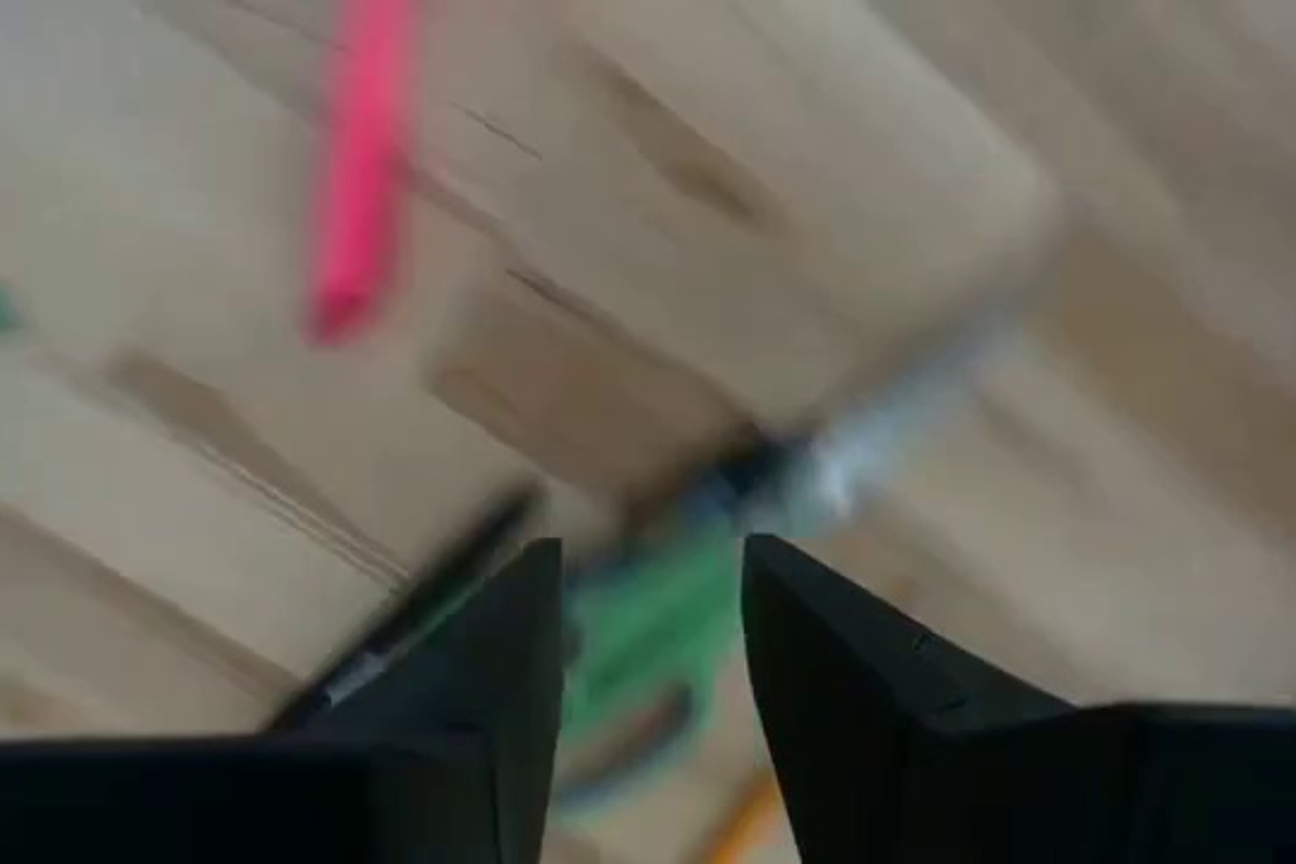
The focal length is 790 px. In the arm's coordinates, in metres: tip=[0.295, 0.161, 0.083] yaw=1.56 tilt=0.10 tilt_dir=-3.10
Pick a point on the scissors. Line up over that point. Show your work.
Scissors: at (639, 654)
Spot straight below the gripper: (614, 414)
Offset right in the picture ~ 0.007 m
Offset up in the picture ~ -0.062 m
Picture right, in the arm's axes = (cos(yaw), sin(yaw)) = (cos(1.56), sin(1.56)) = (0.011, 1.000)
Picture up, in the arm's axes = (-sin(yaw), cos(yaw)) = (-1.000, 0.011)
Move = offset right * picture right + offset up * picture up = 0.007 * (0.011, 1.000) + (-0.062) * (-1.000, 0.011) = (0.062, 0.006) m
Target = tip + move = (0.295, 0.161) + (0.062, 0.006) = (0.357, 0.167) m
Length of the move = sqrt(0.062**2 + 0.006**2) = 0.062 m
Already lined up (within 0.02 m)? 0.062 >= 0.02, so no
